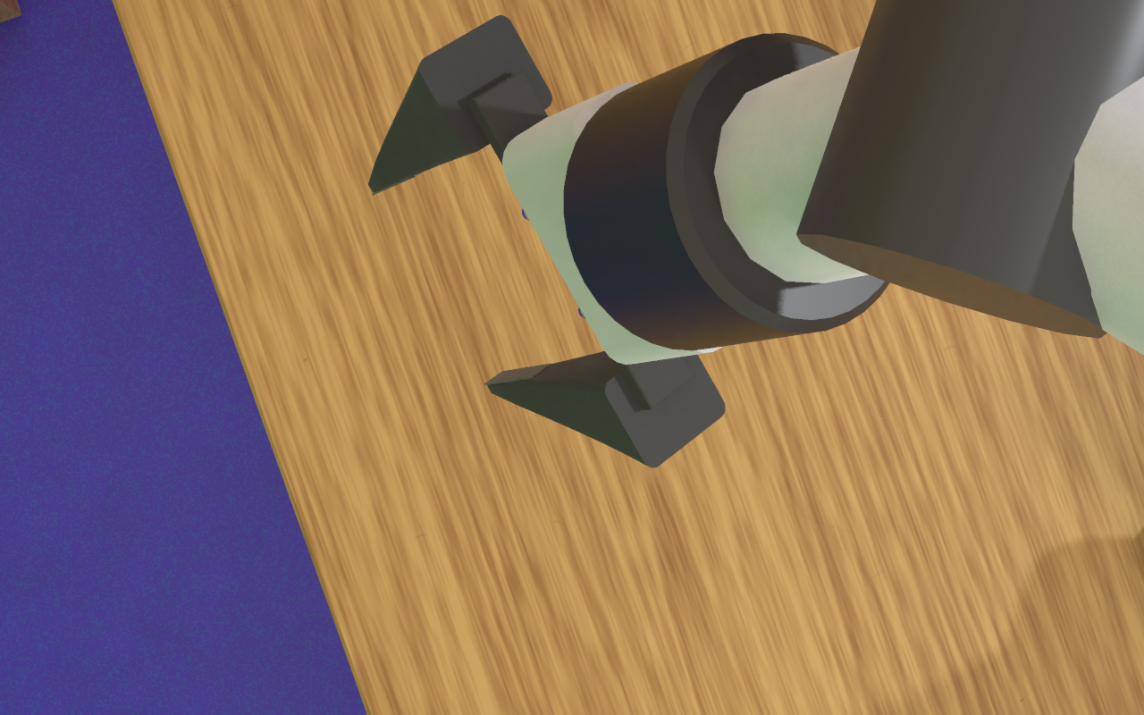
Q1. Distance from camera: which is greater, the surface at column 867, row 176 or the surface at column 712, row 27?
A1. surface at column 712, row 27

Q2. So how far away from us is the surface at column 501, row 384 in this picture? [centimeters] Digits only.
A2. 59.1

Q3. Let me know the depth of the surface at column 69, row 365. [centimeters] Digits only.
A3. 141.9

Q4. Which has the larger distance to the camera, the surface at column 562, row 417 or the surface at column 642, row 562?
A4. surface at column 642, row 562

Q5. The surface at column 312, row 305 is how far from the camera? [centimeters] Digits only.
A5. 70.5

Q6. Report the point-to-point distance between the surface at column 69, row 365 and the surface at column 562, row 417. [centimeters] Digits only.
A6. 95.8

